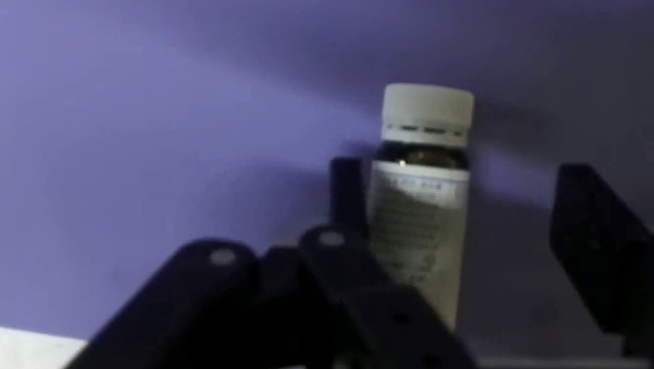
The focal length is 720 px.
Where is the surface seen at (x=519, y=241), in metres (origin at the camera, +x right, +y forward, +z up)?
(0.052, 0.195, -0.015)

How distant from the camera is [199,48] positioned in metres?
0.185

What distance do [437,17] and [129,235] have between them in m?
0.099

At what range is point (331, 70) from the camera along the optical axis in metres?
0.188

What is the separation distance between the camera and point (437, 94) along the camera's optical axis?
168mm

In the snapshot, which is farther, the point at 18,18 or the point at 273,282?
the point at 18,18

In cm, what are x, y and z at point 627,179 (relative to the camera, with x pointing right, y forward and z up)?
(8.2, 19.7, 0.2)

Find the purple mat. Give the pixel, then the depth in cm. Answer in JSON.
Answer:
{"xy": [114, 64], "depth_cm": 18.3}

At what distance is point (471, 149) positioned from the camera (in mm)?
193

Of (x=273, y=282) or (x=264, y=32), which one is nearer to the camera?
(x=273, y=282)

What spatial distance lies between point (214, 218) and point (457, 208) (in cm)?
6.3

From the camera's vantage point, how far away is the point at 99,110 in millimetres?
183

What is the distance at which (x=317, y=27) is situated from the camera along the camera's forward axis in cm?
18.7

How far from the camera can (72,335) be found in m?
0.187

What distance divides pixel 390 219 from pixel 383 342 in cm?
7.7

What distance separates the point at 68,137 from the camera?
18.3cm

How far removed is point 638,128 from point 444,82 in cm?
5.6
